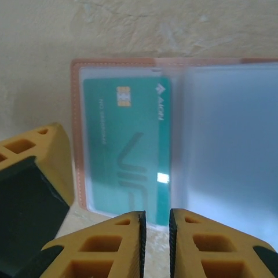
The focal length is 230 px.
Q1. How far away along the pointing direction is the open card holder @ (x=262, y=150) from the gripper fingertips?
A) 0.028 meters B) 0.048 meters
A1. A) 0.028 meters

Q2. How close are the fingertips to the teal card @ (x=126, y=157), distance-wise?
A) 0.034 meters B) 0.051 meters
A2. B) 0.051 meters

Q3. Where do I need to move, side to side and up and down, to be pointing at the open card holder @ (x=262, y=150)?
A) left 0.050 meters, up 0.017 meters B) right 0.050 meters, up 0.017 meters
A3. B) right 0.050 meters, up 0.017 meters

